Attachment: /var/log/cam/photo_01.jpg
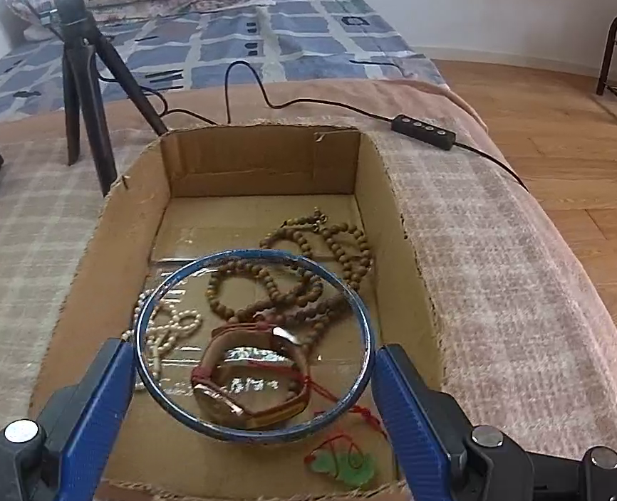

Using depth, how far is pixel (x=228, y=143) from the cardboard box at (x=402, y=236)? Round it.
Roughly 6 inches.
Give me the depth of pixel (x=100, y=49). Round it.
The camera is 13 inches from pixel (x=100, y=49).
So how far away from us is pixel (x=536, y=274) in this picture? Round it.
The camera is 12 inches from pixel (x=536, y=274).
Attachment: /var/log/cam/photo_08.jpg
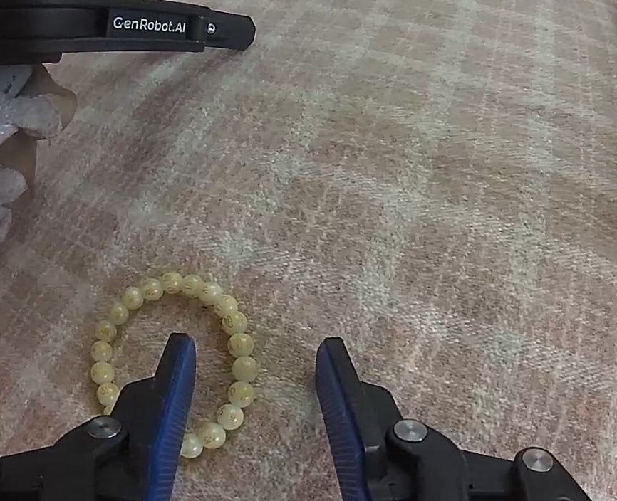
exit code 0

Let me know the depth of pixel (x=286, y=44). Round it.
Close to 8 inches.
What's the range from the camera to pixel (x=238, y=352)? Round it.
Around 5 inches.
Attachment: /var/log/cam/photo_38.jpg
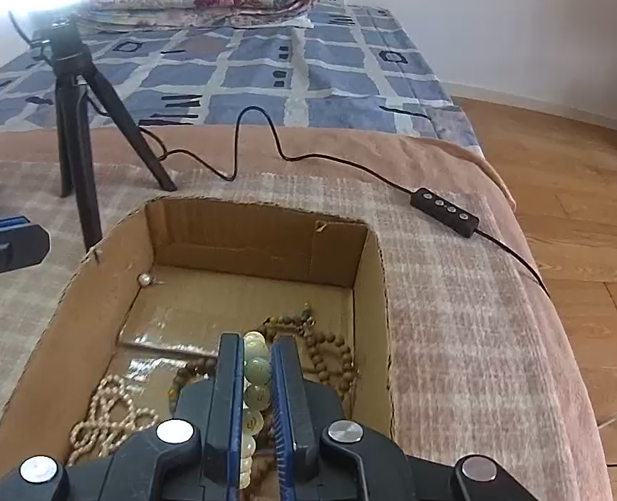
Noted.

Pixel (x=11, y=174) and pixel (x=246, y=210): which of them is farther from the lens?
It's pixel (x=11, y=174).
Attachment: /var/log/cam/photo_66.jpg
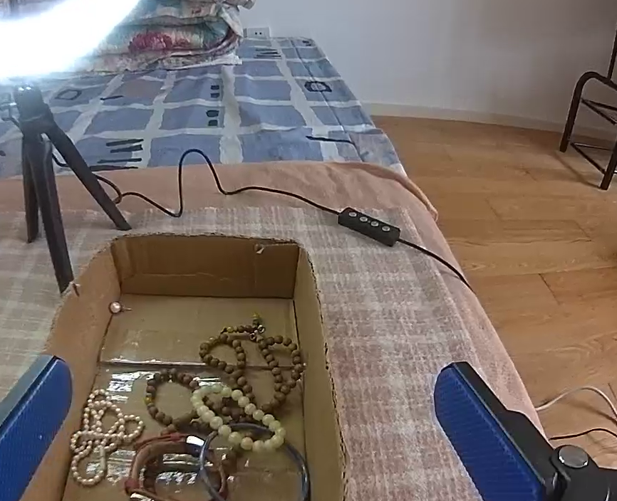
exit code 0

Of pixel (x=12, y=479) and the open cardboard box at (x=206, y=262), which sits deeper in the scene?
Probably the open cardboard box at (x=206, y=262).
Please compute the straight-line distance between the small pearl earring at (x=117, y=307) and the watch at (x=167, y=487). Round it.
About 6 inches apart.
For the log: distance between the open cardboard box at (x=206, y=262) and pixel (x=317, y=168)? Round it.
roughly 11 inches
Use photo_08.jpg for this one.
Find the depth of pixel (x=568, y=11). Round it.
About 9 inches.
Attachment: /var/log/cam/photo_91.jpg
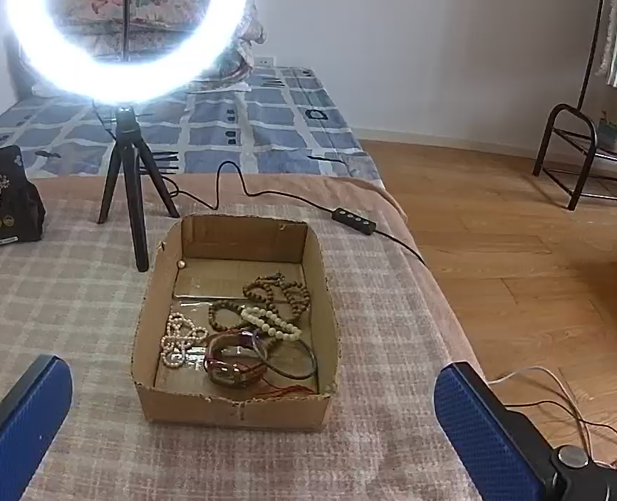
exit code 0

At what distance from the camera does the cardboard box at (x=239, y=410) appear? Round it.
The camera is 13 inches from the cardboard box at (x=239, y=410).
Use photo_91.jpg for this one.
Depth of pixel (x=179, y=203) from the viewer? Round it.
26 inches or so.
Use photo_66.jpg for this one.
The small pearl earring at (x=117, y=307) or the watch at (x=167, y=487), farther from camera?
The small pearl earring lies farther out.
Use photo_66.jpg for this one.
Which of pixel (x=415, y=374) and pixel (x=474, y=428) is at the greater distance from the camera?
Pixel (x=415, y=374) sits farther back.
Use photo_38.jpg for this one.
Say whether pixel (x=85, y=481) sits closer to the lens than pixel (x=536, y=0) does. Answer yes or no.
yes
